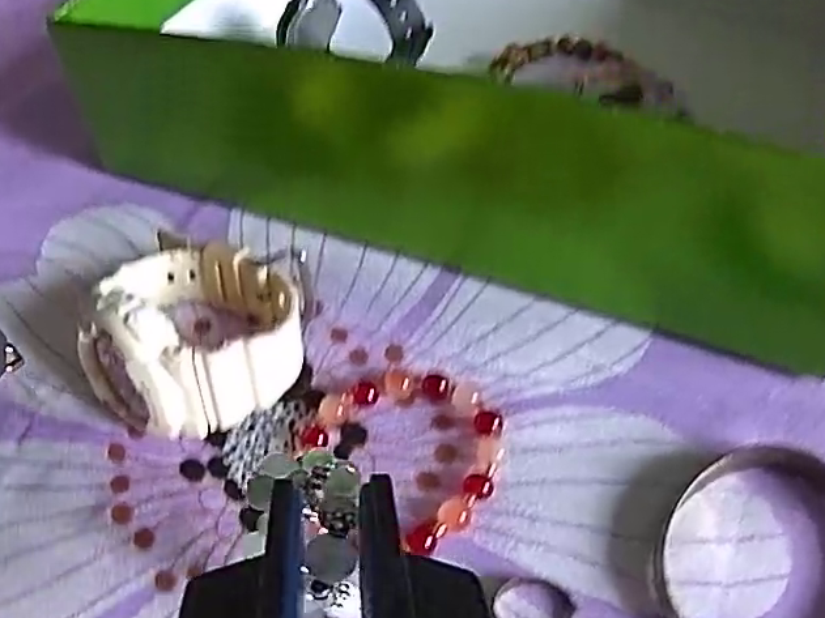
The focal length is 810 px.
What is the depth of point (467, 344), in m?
0.234
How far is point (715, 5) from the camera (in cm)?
32.9
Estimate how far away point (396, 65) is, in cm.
20.4
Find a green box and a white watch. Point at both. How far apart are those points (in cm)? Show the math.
Green box: pixel (736, 229), depth ≈ 18.3 cm
White watch: pixel (177, 387), depth ≈ 20.2 cm
Difference in the image plane ≈ 14.6 cm
Depth difference = 20.2 − 18.3 = 1.9 cm
Total distance = √(difference in the image plane² + depth difference²) = √(14.6² + 1.9²) = 14.7 cm
